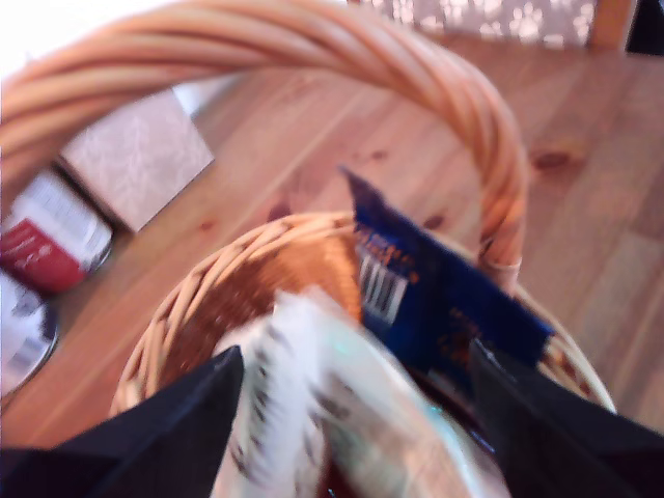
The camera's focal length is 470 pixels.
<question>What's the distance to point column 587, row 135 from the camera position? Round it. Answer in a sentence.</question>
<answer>From the viewpoint of this photo, point column 587, row 135 is 15 in away.</answer>
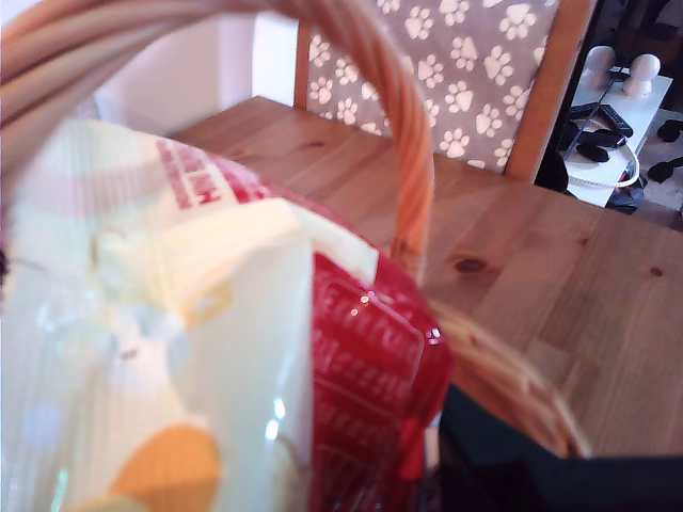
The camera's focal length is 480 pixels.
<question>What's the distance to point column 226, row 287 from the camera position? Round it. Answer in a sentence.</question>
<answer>From the viewpoint of this photo, point column 226, row 287 is 3 in away.</answer>
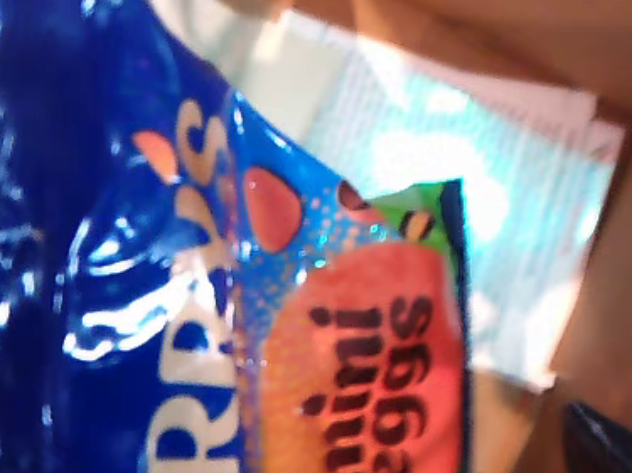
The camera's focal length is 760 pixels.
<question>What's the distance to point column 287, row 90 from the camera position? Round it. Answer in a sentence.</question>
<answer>From the viewpoint of this photo, point column 287, row 90 is 8 in away.</answer>
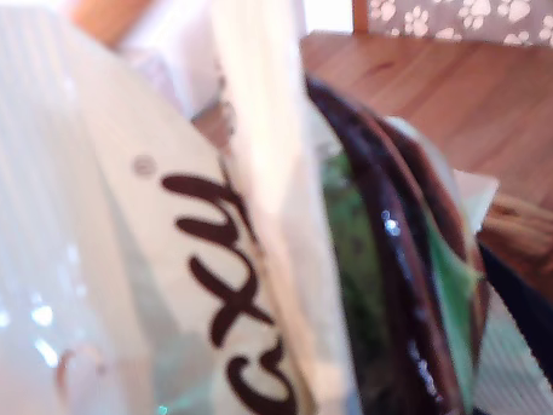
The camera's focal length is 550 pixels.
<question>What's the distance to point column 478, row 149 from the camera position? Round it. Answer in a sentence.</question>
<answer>From the viewpoint of this photo, point column 478, row 149 is 17 in away.</answer>
